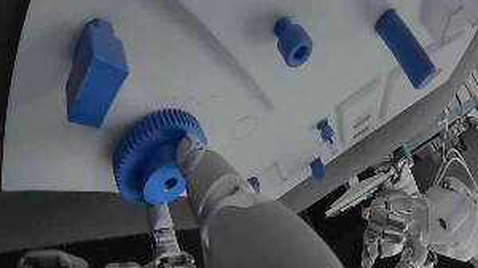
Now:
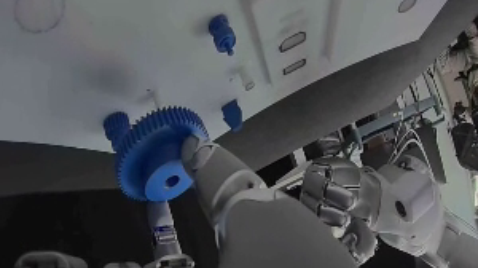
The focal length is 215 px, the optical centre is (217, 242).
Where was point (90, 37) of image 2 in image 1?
[259, 139]
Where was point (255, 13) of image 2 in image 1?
[344, 115]
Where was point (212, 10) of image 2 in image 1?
[321, 117]
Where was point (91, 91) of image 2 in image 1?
[245, 167]
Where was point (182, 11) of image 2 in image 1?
[306, 121]
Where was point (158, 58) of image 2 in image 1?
[286, 145]
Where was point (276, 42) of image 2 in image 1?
[352, 124]
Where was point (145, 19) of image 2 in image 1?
[288, 128]
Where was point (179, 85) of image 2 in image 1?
[291, 157]
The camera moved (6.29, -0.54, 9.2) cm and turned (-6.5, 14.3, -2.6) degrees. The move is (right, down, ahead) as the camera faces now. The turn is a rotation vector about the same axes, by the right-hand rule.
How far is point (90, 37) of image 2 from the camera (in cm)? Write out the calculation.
Same point in image 1: (259, 139)
Lens distortion: too large to triangulate
Depth by eye ≈ 8.1 cm
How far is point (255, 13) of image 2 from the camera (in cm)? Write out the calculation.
Same point in image 1: (344, 115)
Lens distortion: too large to triangulate
Depth by eye ≈ 10.3 cm
